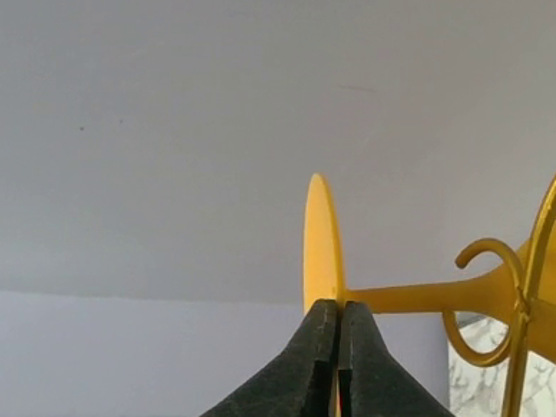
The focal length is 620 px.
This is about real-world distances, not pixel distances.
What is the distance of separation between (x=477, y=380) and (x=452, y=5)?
671 mm

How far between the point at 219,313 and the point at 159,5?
70.6 cm

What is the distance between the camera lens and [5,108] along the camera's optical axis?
1.431 ft

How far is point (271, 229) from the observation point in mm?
649

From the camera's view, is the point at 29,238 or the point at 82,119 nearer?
the point at 82,119

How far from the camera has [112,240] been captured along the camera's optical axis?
70.3 cm

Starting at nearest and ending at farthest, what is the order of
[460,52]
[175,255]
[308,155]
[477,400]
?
[460,52], [308,155], [175,255], [477,400]

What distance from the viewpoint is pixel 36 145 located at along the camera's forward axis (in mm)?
486

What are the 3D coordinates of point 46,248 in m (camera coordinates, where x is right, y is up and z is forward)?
(-0.254, -0.046, 0.735)

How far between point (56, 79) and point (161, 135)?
0.272 feet

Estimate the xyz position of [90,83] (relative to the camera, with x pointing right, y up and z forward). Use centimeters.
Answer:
(-11.1, 7.5, 40.0)

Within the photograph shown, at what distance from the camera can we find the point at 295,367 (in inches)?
3.88

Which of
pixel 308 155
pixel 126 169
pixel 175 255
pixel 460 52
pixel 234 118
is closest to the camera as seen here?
pixel 460 52

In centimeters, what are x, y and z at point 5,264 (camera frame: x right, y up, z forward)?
(-32.9, -7.0, 81.2)

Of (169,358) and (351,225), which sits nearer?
(351,225)

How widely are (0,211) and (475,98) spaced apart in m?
0.456

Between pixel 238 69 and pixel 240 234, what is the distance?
1.023 feet

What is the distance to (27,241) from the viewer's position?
71.4 centimetres

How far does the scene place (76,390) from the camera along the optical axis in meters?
0.916

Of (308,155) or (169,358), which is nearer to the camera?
(308,155)

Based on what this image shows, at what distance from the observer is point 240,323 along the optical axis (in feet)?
3.220

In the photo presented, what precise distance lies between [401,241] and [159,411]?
1.551 ft

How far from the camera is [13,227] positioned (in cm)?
67.3
